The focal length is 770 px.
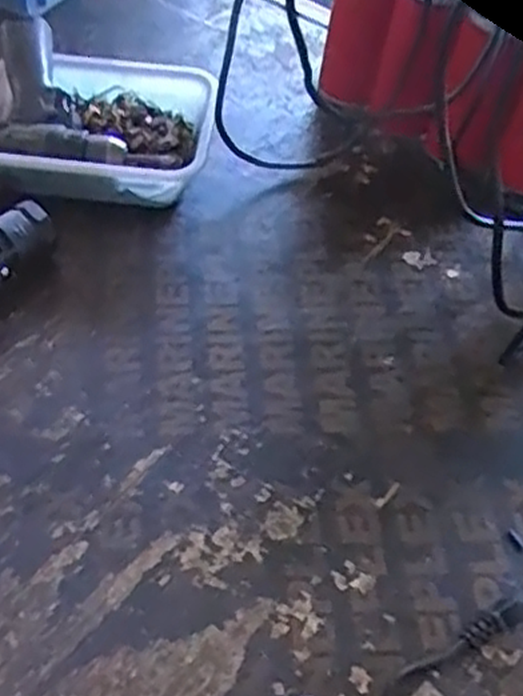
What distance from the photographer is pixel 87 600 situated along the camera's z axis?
0.555m

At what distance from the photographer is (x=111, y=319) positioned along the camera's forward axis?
72.5 cm

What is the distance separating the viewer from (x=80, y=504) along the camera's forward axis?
0.600 m

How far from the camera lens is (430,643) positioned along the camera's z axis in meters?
0.567

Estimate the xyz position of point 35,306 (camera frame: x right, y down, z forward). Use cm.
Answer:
(-21.5, -4.0, 71.7)

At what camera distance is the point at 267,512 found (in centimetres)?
61.6

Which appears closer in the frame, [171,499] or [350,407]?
[171,499]

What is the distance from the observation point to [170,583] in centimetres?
57.0

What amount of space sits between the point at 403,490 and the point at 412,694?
0.162 m

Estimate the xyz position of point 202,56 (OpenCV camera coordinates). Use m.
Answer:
(-0.085, -0.401, 1.093)

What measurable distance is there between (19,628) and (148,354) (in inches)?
10.67

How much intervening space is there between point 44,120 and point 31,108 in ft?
0.064

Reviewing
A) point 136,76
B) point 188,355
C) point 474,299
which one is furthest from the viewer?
point 136,76

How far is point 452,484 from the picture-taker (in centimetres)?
65.0

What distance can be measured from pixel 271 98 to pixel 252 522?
58.3 cm

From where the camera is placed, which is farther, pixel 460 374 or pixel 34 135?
pixel 34 135

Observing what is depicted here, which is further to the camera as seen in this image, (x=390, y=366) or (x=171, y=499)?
(x=390, y=366)

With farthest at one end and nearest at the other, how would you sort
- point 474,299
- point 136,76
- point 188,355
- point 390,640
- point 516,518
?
point 136,76, point 474,299, point 188,355, point 516,518, point 390,640

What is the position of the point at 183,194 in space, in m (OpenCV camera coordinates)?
(-0.085, -0.164, 0.837)

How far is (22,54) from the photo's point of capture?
83.3 centimetres

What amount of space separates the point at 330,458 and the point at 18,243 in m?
0.357

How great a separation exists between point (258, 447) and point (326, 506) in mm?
76

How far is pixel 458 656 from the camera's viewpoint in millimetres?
562
